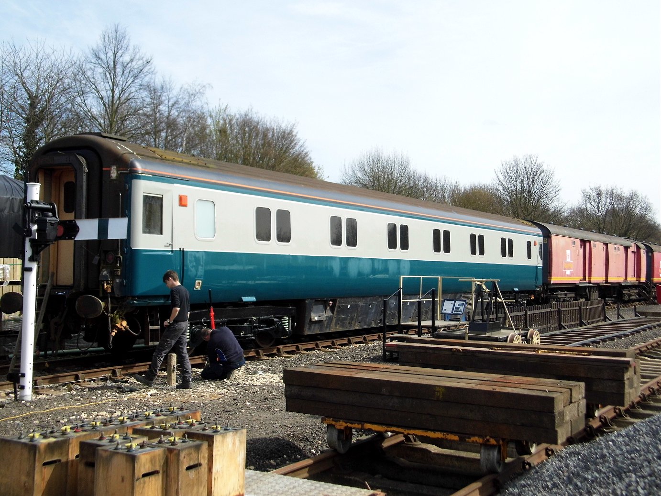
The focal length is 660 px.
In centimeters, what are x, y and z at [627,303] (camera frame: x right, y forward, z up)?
(1535, 3425, -286)

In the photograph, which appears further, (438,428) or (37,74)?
(37,74)

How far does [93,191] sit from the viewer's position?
1083cm

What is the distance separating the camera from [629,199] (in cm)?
6662

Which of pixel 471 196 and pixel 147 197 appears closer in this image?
pixel 147 197

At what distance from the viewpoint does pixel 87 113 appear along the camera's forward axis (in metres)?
29.1

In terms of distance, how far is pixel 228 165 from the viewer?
12820mm

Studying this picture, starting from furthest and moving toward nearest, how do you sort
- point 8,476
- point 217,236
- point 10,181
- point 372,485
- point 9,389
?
point 10,181 > point 217,236 > point 9,389 > point 372,485 > point 8,476

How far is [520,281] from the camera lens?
22.5 m

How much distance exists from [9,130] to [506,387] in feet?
80.7

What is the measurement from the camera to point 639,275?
35.6m

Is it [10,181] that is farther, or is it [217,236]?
[10,181]

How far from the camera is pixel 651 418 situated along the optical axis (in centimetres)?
635

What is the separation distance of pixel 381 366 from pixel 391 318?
10565 mm

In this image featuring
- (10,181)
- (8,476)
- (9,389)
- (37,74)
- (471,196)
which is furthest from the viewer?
(471,196)

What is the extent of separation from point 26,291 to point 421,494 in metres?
6.23

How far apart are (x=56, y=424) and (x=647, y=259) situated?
3678 centimetres

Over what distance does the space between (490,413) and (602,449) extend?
997mm

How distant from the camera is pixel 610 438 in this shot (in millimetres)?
5785

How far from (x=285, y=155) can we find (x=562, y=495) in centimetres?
3337

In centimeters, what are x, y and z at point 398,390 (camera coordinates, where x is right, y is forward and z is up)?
(57, 559, -120)

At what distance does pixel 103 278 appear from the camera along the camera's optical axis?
34.2 ft

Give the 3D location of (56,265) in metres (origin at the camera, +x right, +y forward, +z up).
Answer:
(-4.65, 11.27, -0.29)
